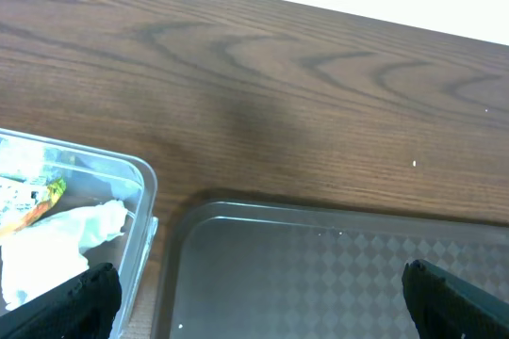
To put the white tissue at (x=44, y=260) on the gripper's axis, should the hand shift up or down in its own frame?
Down.
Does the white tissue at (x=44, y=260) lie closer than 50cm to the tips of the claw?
Yes.
